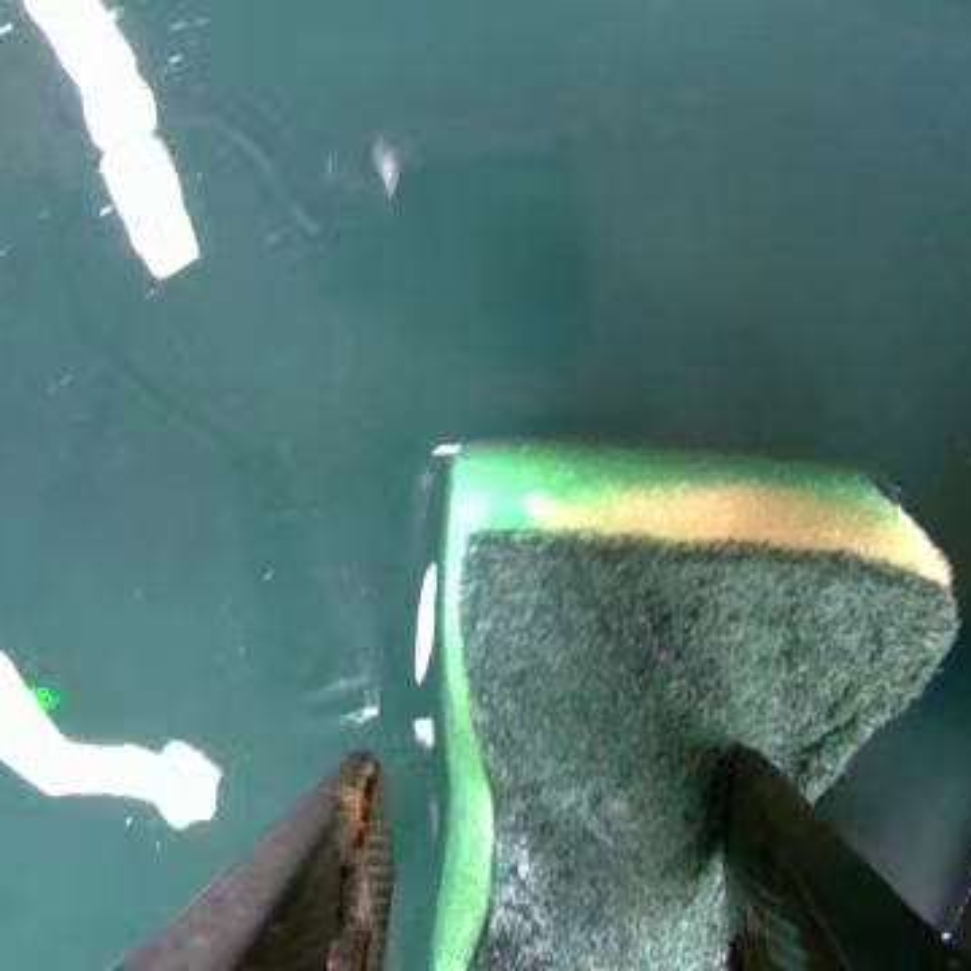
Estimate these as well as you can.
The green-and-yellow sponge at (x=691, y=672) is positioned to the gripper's right.
